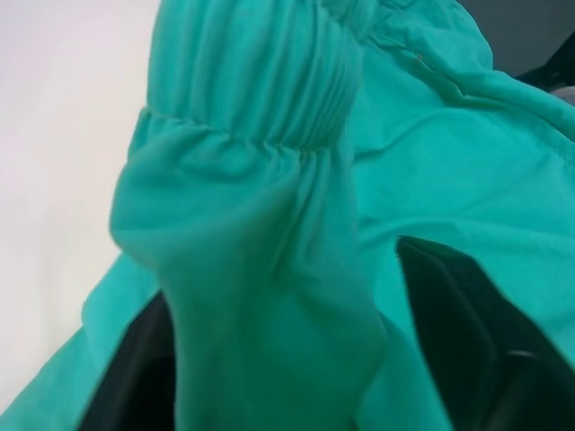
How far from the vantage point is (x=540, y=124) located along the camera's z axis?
0.158 m

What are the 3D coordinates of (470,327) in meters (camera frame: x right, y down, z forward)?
(0.034, 0.020, 0.065)

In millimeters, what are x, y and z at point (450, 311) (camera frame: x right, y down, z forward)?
(33, 19, 71)

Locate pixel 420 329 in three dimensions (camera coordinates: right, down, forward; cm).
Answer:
(3.2, 2.7, 8.6)

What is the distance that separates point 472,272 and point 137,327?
6.9 cm

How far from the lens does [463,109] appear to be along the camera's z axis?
16.0 cm

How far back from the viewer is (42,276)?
19.1 centimetres

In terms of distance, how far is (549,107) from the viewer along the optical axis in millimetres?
154

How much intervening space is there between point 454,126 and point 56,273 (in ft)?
0.705

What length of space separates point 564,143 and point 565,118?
0.41 inches

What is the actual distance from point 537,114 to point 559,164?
0.081ft

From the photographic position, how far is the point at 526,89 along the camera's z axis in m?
0.155

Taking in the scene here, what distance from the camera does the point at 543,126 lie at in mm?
158

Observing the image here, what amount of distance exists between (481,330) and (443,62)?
13.7 centimetres

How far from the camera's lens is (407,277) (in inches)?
3.69

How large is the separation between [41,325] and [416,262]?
0.603 feet

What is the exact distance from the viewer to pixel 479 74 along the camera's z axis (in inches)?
6.13

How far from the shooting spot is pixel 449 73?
15.8 centimetres
